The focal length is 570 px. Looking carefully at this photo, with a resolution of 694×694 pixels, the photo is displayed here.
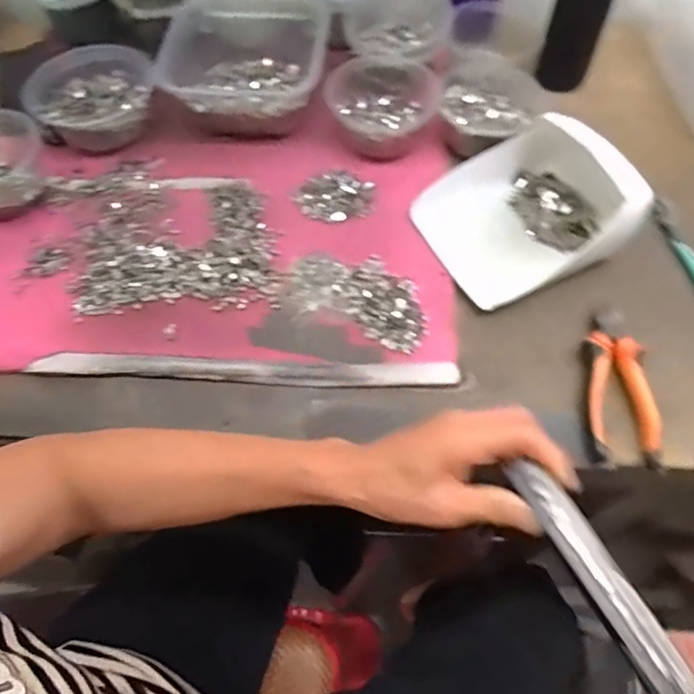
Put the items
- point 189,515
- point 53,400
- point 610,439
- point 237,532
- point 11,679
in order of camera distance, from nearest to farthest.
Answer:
point 11,679, point 189,515, point 610,439, point 53,400, point 237,532

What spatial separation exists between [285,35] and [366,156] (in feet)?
0.719

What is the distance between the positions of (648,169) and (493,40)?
0.797 ft

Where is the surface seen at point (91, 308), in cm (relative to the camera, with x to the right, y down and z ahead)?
(-24.1, -3.6, 54.0)

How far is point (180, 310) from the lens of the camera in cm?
53.7

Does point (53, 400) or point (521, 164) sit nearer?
point (53, 400)

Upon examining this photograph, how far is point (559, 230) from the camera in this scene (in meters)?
0.563

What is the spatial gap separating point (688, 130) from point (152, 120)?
1.942 ft

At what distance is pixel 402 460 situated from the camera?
1.163ft

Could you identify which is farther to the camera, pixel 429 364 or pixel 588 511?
pixel 588 511

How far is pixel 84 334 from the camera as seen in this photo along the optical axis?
52.9 cm

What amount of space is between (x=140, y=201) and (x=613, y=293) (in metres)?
0.482

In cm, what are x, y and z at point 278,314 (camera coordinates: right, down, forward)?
(-6.4, -3.0, 53.6)

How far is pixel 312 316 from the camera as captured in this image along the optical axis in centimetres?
53.4

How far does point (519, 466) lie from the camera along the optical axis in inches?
13.85

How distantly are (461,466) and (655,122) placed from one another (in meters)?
0.536

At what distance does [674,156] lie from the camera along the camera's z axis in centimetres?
62.9

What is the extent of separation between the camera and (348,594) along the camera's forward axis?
1.017 m

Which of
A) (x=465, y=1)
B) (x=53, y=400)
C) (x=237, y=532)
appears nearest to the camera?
(x=53, y=400)

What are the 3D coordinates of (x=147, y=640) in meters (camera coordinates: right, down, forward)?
(-0.176, 0.258, 0.505)

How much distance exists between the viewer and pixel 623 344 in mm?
492

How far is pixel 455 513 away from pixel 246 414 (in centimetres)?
22.4

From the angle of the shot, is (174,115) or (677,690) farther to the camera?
(174,115)
